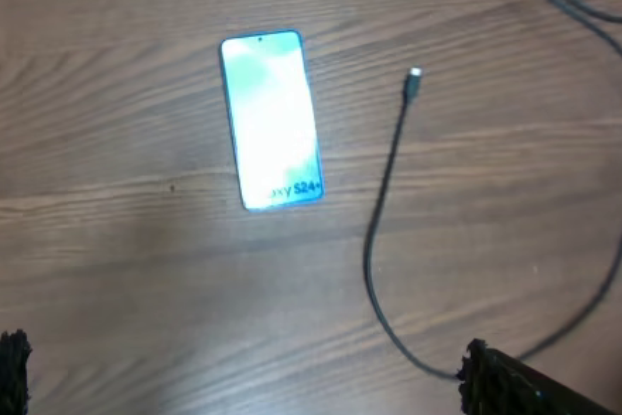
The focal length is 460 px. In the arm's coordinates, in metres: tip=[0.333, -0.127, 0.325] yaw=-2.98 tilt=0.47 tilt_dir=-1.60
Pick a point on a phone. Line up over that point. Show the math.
Phone: pixel (263, 57)
Going straight down, the gripper lands at: (213, 241)
Gap right in the image ~ 0.044 m
Gap up in the image ~ 0.168 m
Image right, in the arm's axes = (cos(yaw), sin(yaw)) = (cos(-2.98), sin(-2.98)) = (-0.987, -0.161)
Image up, in the arm's axes = (-sin(yaw), cos(yaw)) = (0.161, -0.987)
Move = gap right * image right + gap up * image up = 0.044 * (-0.987, -0.161) + 0.168 * (0.161, -0.987) = (-0.016, -0.173) m
Target = tip + move = (0.333, -0.127) + (-0.016, -0.173) = (0.317, -0.300) m
Length of the move = sqrt((-0.016)**2 + (-0.173)**2) = 0.174 m
Already lined up (within 0.02 m)? 0.174 >= 0.02, so no
